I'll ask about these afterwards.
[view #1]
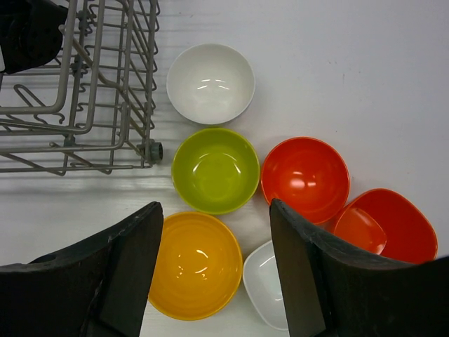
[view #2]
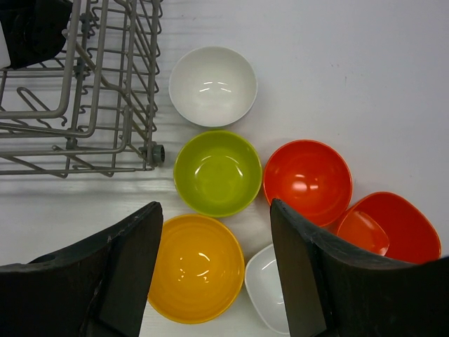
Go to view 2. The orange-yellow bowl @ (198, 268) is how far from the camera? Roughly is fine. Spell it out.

Three hundred fifty-seven millimetres

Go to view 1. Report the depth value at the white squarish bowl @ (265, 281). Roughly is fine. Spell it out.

Three hundred sixty-nine millimetres

